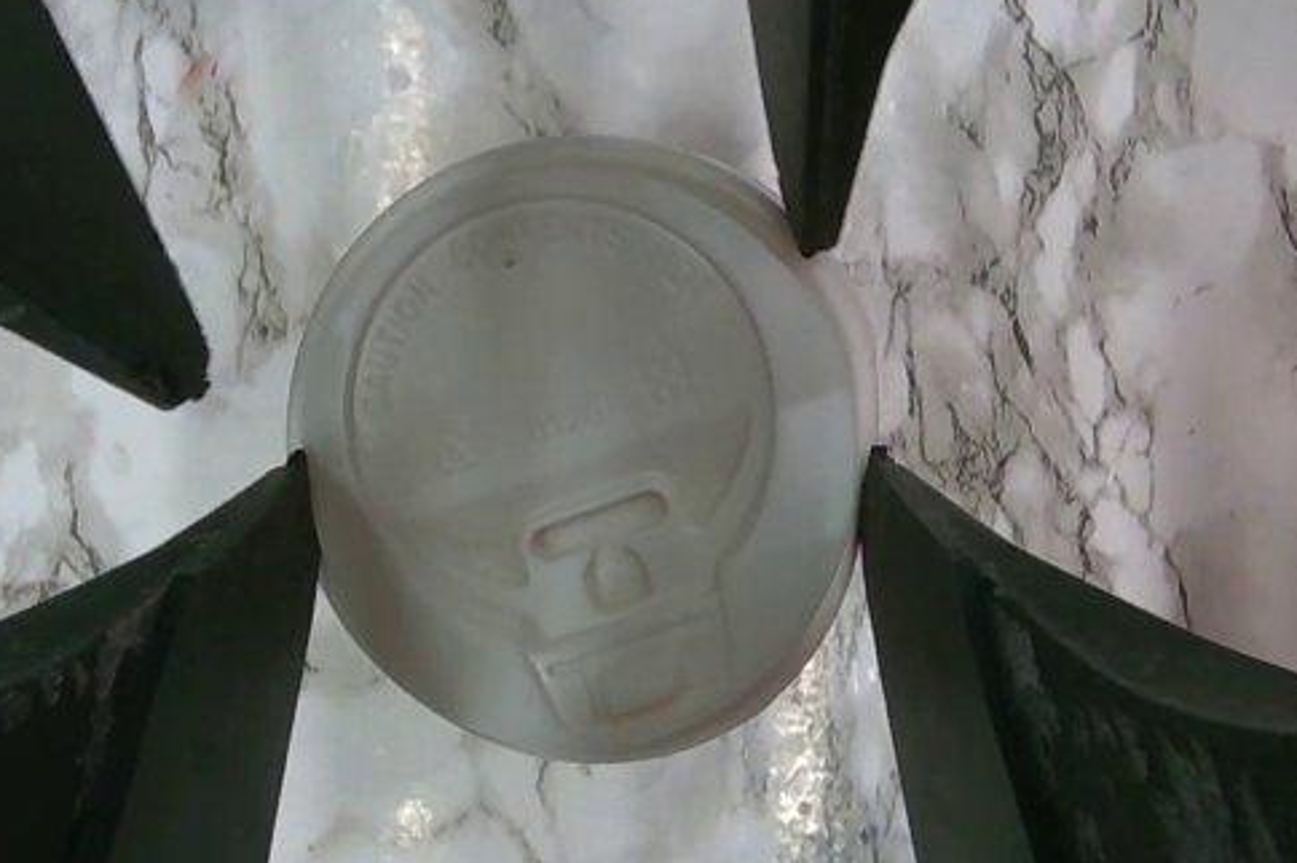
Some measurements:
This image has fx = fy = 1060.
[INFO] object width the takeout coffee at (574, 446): 8 centimeters
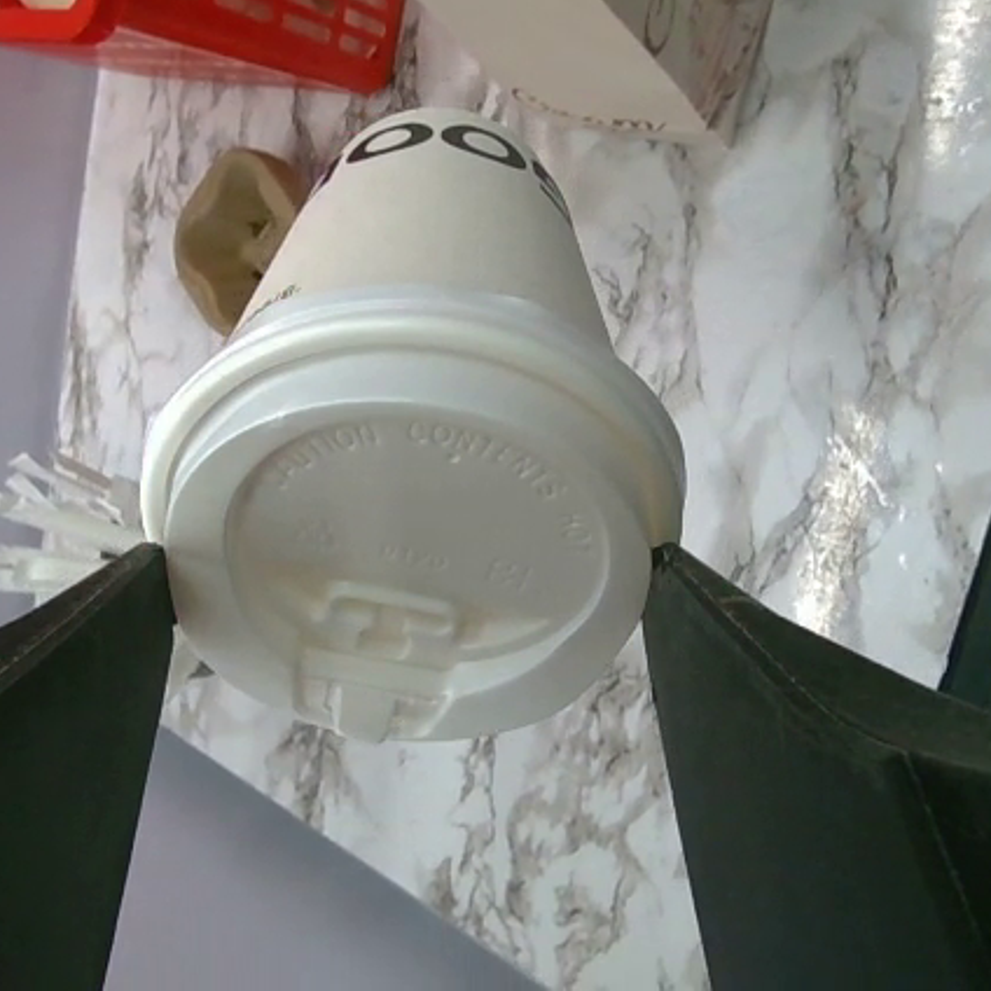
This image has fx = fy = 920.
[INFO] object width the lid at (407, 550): 8 centimeters
